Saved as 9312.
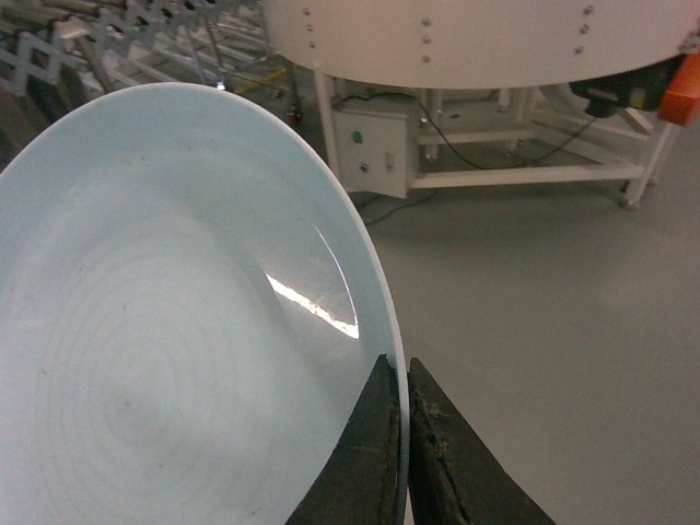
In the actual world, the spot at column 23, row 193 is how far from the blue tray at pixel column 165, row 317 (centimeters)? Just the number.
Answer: 6.8
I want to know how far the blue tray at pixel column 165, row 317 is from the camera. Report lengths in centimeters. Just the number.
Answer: 13.3
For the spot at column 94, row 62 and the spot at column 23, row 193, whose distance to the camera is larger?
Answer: spot at column 94, row 62
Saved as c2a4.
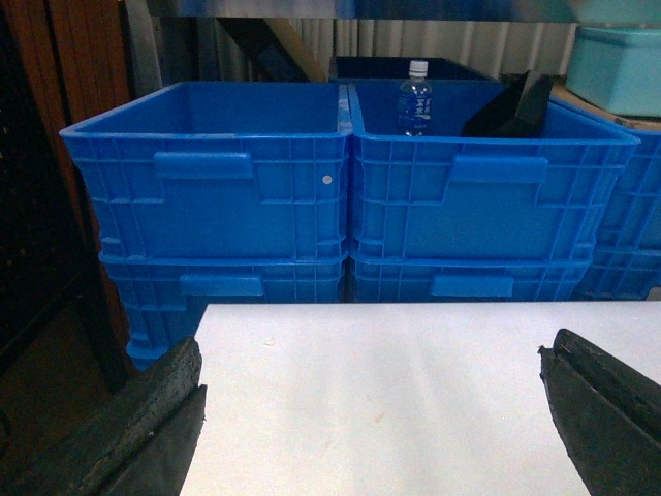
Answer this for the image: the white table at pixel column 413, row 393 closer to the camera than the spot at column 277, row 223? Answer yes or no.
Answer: Yes
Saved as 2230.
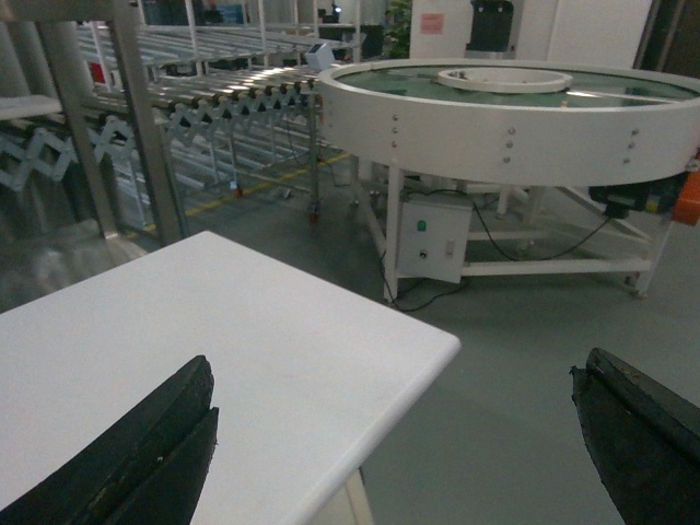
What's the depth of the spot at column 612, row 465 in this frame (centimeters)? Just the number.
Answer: 9.1
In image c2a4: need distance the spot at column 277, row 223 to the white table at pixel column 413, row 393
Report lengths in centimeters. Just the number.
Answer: 23.9
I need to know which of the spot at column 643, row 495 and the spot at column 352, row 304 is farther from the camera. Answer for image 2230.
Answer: spot at column 352, row 304
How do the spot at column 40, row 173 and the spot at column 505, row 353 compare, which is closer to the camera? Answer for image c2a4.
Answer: spot at column 505, row 353
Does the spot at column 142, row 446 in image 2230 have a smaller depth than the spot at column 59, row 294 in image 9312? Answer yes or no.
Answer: Yes
